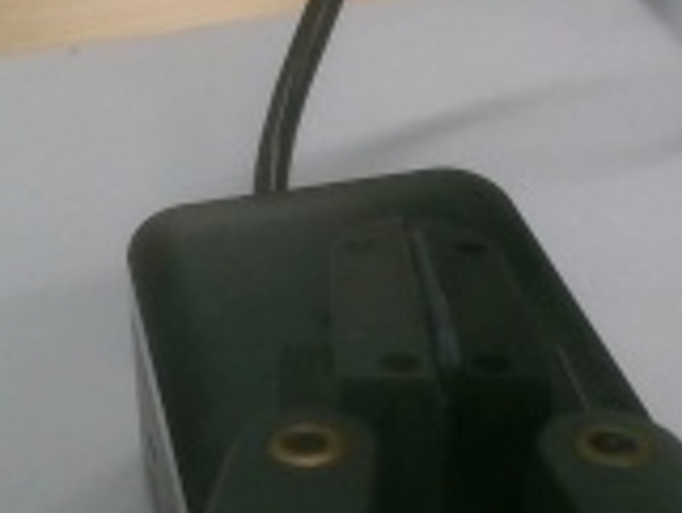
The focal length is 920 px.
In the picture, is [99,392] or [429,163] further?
[429,163]

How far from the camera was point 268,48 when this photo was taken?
0.260 m

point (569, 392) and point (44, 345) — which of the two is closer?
point (569, 392)

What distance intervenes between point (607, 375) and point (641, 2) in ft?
0.760

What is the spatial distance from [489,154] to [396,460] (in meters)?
0.170

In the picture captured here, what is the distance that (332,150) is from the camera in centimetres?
23.4

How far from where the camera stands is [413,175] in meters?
0.142

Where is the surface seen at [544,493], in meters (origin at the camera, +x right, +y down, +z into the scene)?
(0.016, 0.019, 0.074)

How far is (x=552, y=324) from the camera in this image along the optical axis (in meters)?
0.107

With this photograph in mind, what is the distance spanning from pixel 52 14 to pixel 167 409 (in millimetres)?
233

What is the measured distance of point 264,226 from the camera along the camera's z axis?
0.133 metres

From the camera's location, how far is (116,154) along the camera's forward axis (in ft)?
0.738

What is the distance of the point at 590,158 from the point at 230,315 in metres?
0.151

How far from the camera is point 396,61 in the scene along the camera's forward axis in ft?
0.863

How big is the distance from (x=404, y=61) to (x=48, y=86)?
9.9cm

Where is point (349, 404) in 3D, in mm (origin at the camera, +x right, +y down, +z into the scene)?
(1, 13, 80)

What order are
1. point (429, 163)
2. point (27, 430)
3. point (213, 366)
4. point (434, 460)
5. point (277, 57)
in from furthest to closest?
point (277, 57)
point (429, 163)
point (27, 430)
point (213, 366)
point (434, 460)

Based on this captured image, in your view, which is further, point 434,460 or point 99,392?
point 99,392

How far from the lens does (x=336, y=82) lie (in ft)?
0.831

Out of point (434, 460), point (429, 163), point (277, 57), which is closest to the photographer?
point (434, 460)

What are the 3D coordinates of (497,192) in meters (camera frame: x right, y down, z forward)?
(0.023, -0.010, 0.138)

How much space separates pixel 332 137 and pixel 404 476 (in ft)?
0.544

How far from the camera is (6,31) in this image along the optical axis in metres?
0.287
